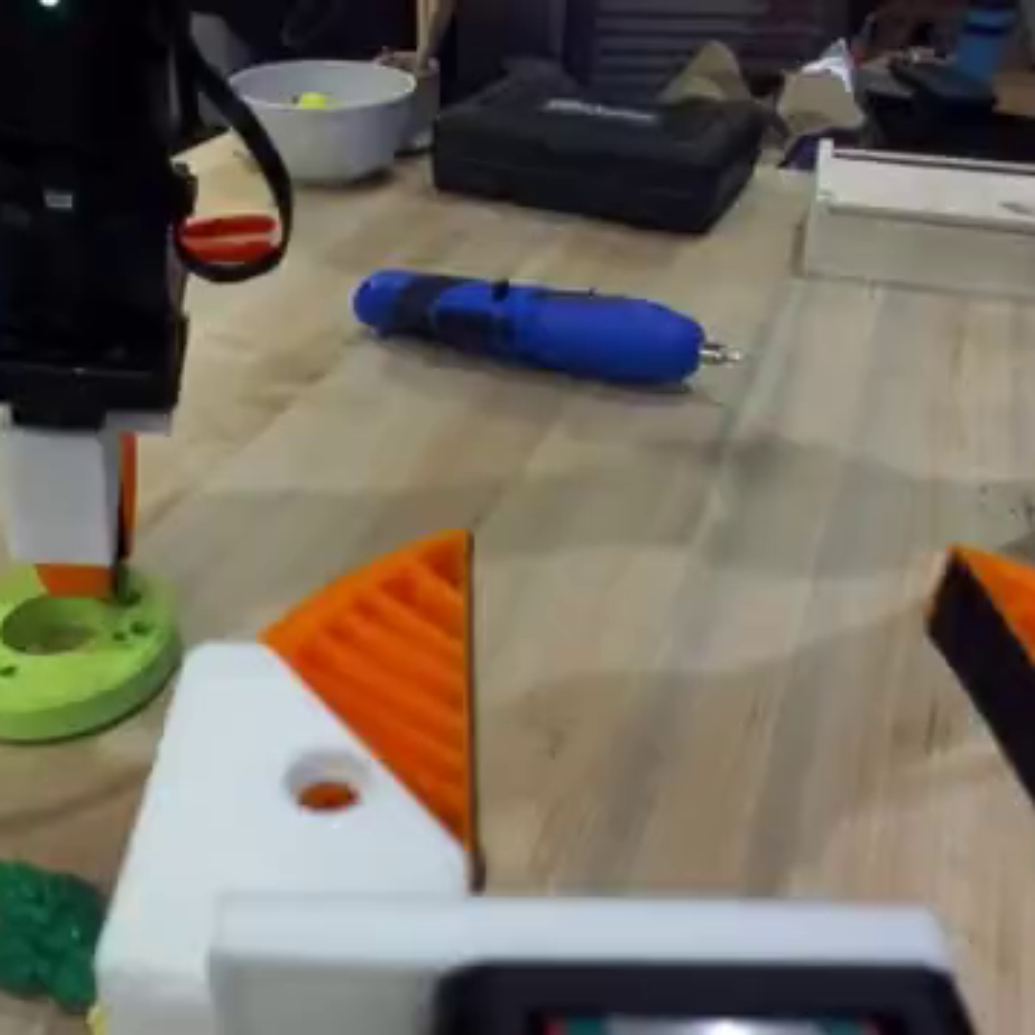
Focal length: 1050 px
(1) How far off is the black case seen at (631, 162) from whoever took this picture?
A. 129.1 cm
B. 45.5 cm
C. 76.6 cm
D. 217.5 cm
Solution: C.
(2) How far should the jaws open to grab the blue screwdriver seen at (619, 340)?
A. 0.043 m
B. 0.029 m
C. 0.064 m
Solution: A.
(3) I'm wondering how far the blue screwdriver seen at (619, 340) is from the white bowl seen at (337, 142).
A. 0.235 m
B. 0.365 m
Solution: B.
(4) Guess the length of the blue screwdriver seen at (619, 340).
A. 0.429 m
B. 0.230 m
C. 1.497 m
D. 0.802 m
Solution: B.
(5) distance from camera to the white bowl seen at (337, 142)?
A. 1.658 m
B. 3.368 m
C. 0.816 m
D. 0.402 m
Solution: C.
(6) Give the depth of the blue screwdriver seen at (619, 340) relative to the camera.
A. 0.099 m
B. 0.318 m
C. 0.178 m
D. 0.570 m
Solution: D.
